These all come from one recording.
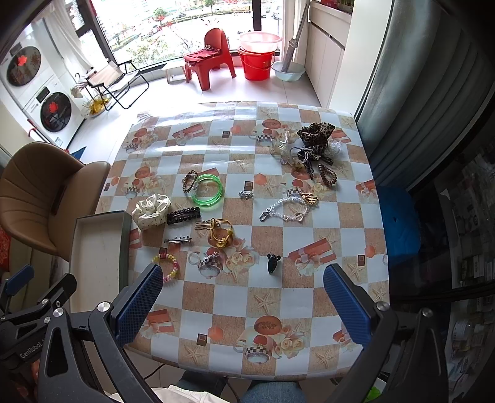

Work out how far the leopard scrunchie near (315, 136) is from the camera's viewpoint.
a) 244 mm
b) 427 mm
b

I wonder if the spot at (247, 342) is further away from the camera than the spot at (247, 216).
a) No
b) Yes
a

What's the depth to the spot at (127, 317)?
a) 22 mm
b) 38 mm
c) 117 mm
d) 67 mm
d

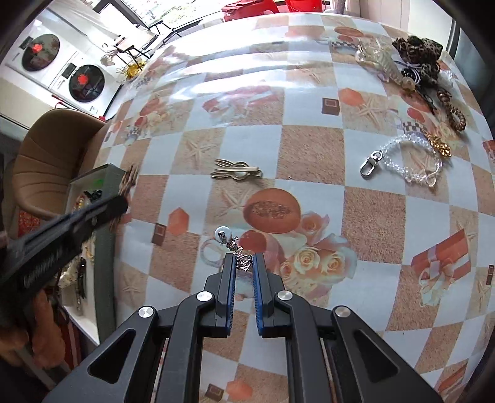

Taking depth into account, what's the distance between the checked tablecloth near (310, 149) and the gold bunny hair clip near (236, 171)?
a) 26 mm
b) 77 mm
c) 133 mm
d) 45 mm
b

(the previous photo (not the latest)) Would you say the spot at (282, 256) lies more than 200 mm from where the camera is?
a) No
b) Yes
b

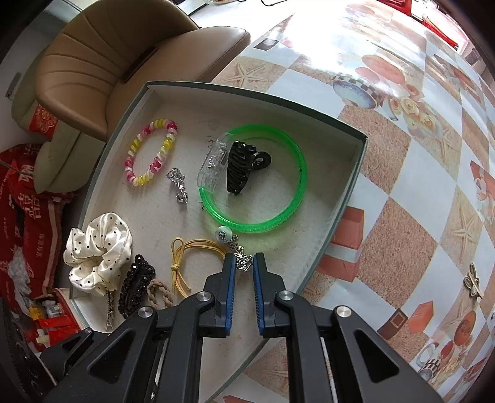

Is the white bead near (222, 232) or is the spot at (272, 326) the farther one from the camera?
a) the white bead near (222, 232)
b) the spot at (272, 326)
a

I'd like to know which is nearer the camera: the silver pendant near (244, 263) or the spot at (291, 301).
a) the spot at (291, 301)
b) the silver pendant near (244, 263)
a

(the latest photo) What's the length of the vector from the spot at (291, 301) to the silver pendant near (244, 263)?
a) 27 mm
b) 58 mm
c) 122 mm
b

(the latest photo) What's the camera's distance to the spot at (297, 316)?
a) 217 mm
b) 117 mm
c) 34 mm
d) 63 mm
d

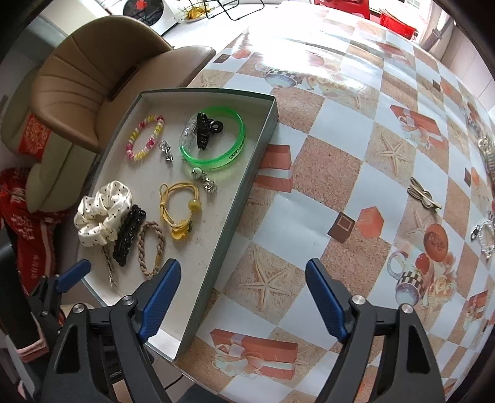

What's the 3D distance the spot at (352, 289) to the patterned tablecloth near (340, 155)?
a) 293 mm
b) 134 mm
b

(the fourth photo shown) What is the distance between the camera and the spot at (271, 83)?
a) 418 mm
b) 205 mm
b

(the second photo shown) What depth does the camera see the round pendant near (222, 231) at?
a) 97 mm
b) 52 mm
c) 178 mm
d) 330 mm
c

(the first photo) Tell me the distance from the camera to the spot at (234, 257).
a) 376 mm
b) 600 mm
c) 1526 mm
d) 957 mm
a

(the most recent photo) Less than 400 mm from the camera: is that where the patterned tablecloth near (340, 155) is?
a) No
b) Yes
b

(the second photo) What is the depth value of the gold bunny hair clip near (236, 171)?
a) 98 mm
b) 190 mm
b

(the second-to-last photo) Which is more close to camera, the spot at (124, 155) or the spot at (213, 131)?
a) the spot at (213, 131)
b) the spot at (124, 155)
a

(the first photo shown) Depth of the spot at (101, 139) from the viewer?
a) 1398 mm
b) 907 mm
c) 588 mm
a

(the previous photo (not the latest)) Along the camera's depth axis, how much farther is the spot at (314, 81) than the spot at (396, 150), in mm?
25 mm

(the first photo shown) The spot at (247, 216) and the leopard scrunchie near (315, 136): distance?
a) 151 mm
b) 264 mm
b

